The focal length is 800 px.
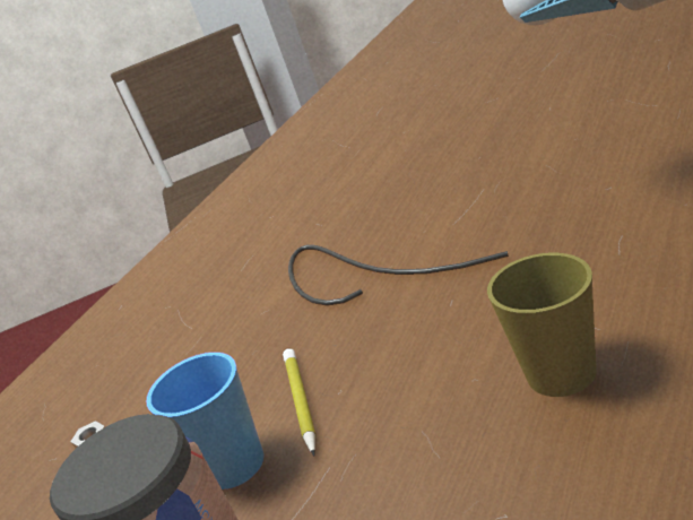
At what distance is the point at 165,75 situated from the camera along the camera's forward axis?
243.5cm

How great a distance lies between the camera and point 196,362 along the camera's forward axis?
58.3 centimetres

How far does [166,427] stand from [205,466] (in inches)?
1.15

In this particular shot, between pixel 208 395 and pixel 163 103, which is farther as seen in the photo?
pixel 163 103

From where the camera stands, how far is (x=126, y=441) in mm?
429

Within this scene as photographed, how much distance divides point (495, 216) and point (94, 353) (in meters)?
0.427

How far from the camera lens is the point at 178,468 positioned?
40.5 cm

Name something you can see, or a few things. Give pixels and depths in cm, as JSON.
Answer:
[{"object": "cup", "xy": [214, 418], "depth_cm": 53.5}, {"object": "pen", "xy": [300, 400], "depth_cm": 61.6}]

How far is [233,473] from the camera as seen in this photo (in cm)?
56.4

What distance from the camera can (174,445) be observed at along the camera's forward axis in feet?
1.351

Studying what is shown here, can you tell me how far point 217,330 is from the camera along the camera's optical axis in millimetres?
770

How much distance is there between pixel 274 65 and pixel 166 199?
0.591 m

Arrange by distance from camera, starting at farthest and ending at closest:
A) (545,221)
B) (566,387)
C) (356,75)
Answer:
(356,75) → (545,221) → (566,387)

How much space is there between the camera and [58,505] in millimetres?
400

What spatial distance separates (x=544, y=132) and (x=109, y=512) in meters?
0.685

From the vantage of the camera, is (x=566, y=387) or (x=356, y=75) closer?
(x=566, y=387)

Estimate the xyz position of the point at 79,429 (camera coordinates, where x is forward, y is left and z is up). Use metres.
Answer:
(0.675, 0.226, -0.143)

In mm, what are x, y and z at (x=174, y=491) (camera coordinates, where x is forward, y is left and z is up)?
(403, 87, -117)
